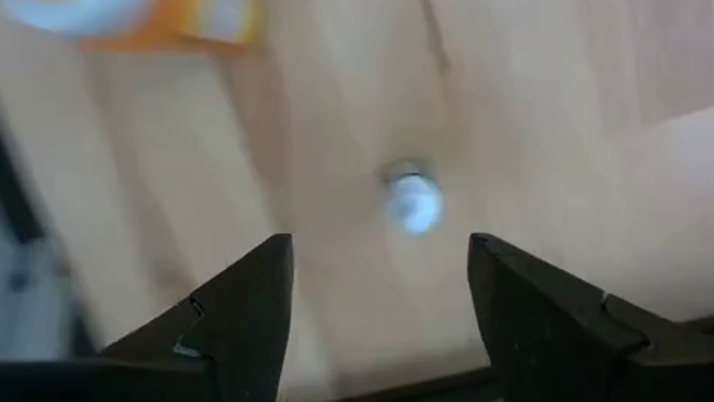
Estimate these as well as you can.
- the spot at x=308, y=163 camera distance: 19.2 centimetres
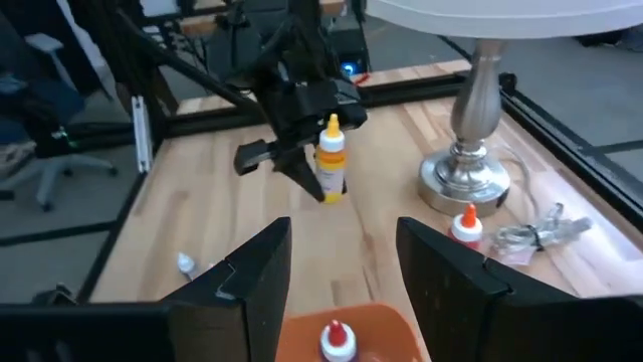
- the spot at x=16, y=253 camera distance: 167.9 centimetres
